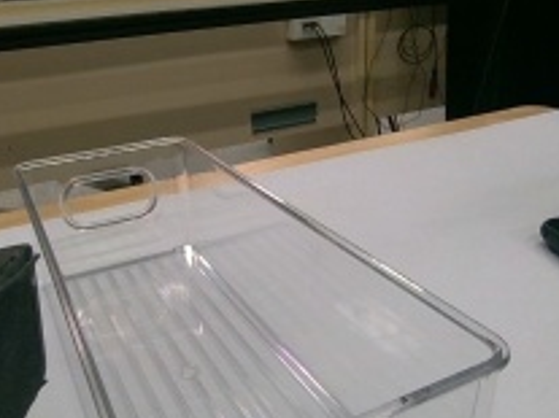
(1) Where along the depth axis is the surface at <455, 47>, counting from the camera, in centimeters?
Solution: Looks like 162.9 centimeters.
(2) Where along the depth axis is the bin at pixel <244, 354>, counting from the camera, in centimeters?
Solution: Looks like 27.2 centimeters.
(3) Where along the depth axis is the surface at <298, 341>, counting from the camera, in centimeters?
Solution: Looks like 26.3 centimeters.
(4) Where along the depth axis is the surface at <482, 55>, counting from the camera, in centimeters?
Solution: Looks like 156.3 centimeters.
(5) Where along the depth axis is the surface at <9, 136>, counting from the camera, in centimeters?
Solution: Looks like 137.0 centimeters.
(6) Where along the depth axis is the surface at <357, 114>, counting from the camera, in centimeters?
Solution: Looks like 183.1 centimeters.
